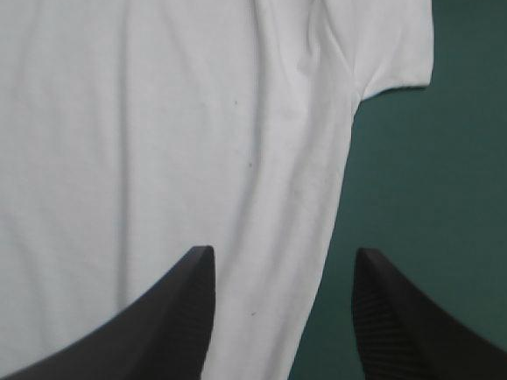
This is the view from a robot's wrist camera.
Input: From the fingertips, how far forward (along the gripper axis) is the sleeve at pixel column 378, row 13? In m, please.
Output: 0.299
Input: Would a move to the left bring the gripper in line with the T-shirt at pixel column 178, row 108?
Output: yes
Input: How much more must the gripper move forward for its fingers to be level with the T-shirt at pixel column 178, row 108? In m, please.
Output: 0.243
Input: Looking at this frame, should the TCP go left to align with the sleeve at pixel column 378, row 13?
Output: no
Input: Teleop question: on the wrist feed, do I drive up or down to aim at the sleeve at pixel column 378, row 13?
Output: up
